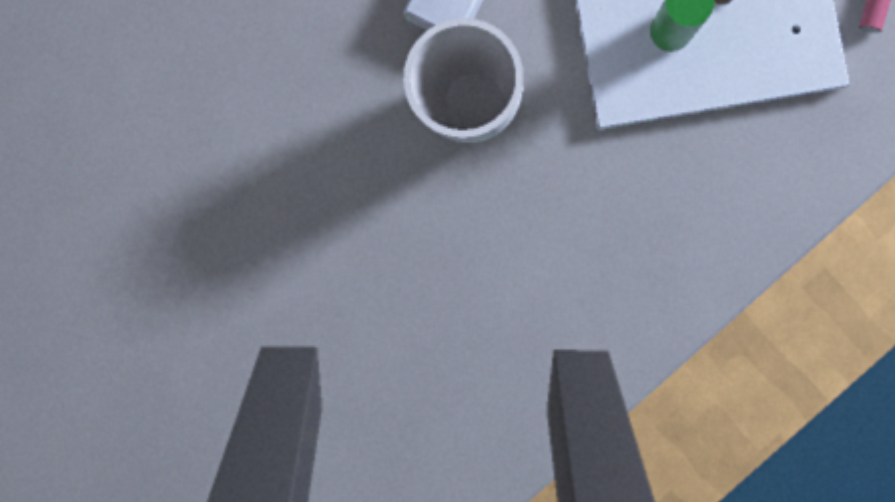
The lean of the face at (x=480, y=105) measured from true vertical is 90 deg.
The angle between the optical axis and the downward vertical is 5 deg.
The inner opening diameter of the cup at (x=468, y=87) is 44 millimeters.
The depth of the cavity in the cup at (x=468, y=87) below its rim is 76 millimeters.
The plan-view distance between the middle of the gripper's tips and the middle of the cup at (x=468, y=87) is 84 millimeters.
